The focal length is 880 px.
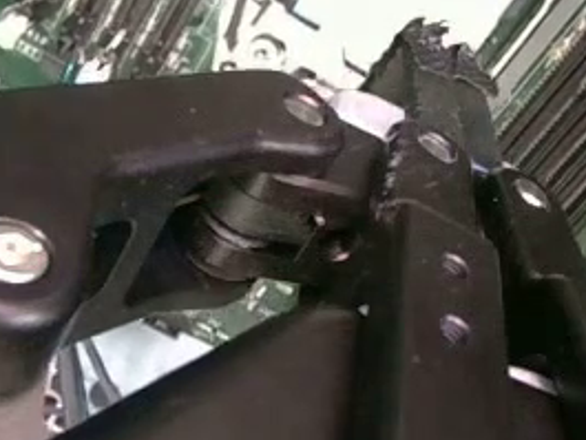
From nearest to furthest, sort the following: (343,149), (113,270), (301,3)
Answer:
(113,270) < (343,149) < (301,3)

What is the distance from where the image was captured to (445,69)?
15.3 centimetres

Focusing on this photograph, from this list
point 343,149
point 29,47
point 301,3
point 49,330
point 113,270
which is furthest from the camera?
point 29,47

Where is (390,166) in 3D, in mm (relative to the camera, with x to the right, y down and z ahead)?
(13, -7, 114)

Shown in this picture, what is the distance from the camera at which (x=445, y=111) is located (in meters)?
0.140

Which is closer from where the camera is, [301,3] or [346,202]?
[346,202]

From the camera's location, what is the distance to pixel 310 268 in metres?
0.114

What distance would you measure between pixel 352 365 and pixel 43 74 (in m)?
0.191

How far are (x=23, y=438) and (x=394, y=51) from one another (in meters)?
0.112

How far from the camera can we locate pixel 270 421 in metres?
0.073

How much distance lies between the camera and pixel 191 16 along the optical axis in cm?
22.9

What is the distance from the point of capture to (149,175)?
9.1 cm

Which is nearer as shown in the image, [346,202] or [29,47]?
[346,202]

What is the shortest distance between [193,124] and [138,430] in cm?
4.1

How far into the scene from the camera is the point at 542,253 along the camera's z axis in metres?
0.110

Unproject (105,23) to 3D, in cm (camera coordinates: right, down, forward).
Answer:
(-4.9, -5.1, 23.0)

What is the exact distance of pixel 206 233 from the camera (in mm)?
109

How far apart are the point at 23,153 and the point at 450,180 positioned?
58 millimetres

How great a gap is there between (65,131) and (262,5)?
0.463 ft

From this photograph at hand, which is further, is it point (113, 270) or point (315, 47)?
point (315, 47)

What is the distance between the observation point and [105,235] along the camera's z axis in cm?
9.5

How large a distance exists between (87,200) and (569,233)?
0.225 feet

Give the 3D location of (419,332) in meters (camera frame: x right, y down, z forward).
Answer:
(0.011, 0.010, 0.080)
